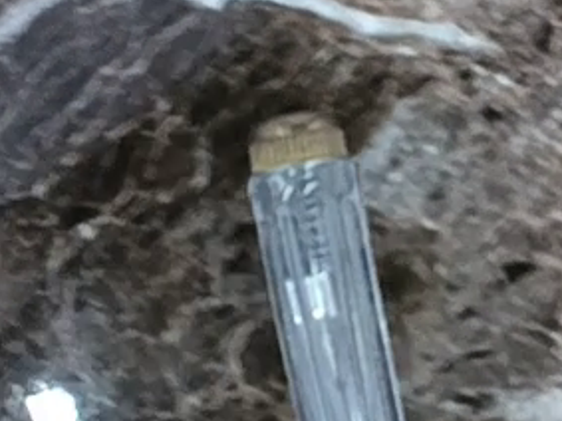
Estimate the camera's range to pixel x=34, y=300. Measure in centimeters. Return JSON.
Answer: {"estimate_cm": 9.9}
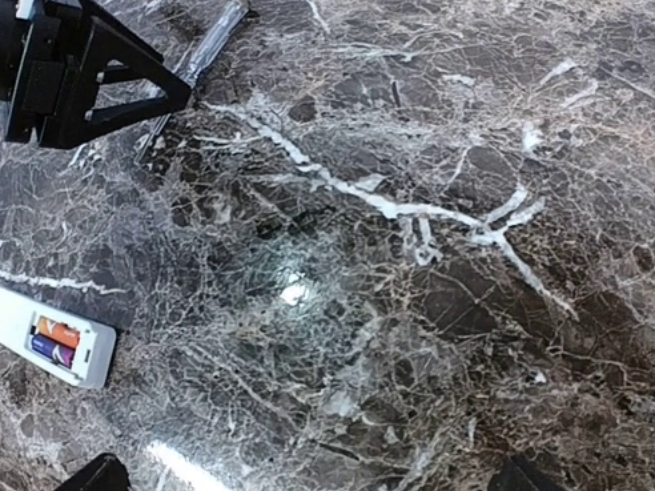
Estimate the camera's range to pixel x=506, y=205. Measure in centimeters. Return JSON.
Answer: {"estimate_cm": 17.7}
